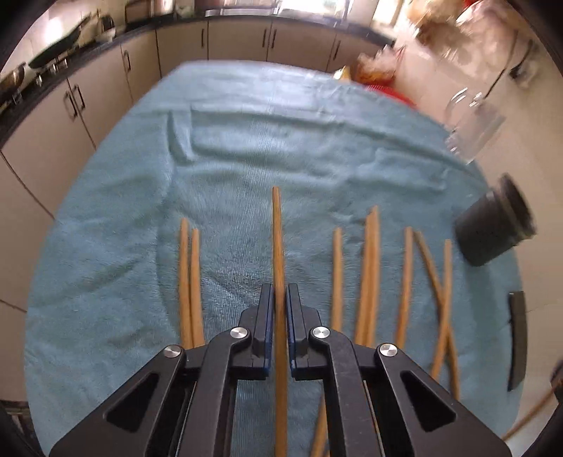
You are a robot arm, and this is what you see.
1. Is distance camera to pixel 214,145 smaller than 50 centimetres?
Yes.
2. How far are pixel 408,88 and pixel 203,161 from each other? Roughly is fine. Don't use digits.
One hundred eight centimetres.
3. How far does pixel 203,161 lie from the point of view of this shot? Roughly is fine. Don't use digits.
Nineteen centimetres.
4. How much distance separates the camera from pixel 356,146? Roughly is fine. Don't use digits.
Twenty-four centimetres.
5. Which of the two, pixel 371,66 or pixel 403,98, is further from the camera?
Pixel 371,66.
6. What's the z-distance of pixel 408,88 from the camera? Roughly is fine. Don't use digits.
Seventy-two centimetres.
